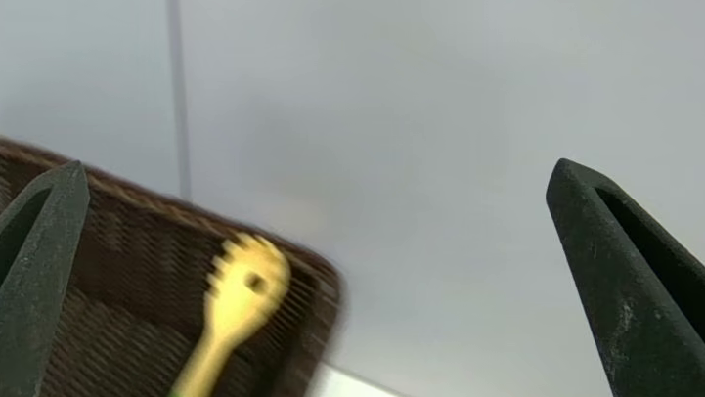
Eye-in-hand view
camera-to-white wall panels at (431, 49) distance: 272 mm
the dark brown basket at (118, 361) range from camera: 406 mm
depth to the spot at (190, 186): 380 mm
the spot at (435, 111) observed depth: 290 mm
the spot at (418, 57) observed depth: 277 mm
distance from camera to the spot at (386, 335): 401 mm
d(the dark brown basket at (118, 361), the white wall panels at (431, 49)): 288 mm
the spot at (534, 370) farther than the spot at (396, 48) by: 94 mm
